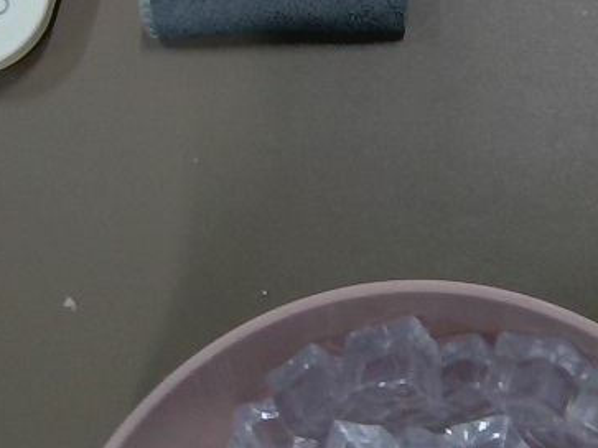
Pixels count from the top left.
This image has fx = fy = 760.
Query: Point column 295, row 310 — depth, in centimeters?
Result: About 21.3 cm.
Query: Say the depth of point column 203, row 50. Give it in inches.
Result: About 14.1 in.
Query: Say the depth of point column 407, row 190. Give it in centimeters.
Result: About 31.8 cm.
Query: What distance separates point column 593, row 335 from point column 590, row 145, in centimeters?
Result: About 13.4 cm.
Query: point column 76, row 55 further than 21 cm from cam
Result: Yes.
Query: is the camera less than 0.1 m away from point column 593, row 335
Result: No.
